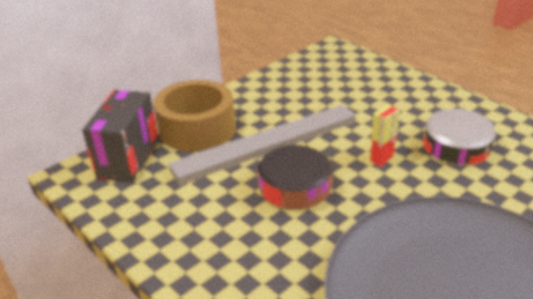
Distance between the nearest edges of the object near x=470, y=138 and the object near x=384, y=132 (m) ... 0.043
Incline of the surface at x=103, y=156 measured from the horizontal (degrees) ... 90
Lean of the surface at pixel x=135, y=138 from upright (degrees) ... 0
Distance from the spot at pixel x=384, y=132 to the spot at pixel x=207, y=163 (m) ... 0.214
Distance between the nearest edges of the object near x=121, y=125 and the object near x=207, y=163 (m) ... 0.034
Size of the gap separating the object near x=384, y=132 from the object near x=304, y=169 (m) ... 0.062
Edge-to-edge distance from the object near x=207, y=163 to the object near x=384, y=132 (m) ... 0.072
